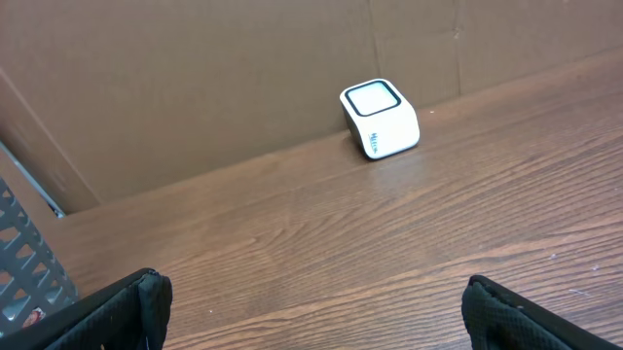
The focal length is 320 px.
How far does the white barcode scanner near (382,118) lie from the point of view of this shot?
Approximately 468 mm
Does the white barcode scanner near (382,118) lie left or right of the jaws?
Right
